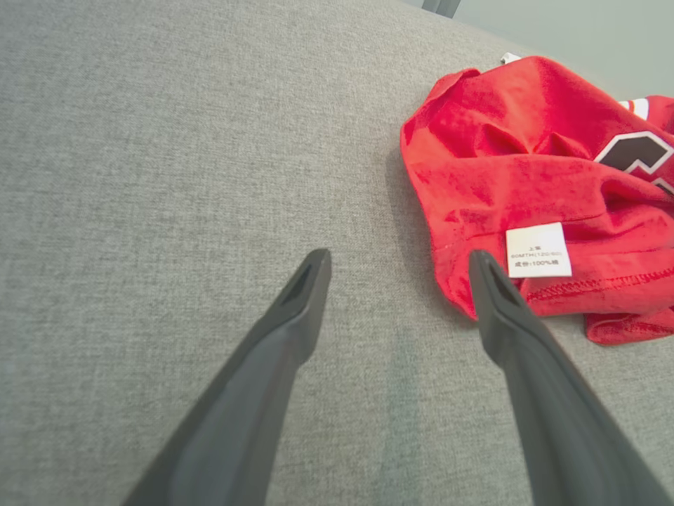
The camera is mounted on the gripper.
Q1. Pushing it toward the image centre, which direction does the garment located at (x=521, y=114) go: right or left?
A. left B. right
A1. A

Q2. If you cut the photo in half but wanted to keep the garment located at (x=521, y=114), which half would you keep, right or left?
A. left B. right
A2. B

Q3. Suppose the image is cut down the middle and the two halves trade places. Would the small white tag located at (x=537, y=247) then sit in the left-hand half?
A. yes B. no
A3. A

Q4. Suppose the lens faces north horizontally: is the small white tag located at (x=537, y=247) more to the east or west of the image centre?
A. west B. east
A4. B

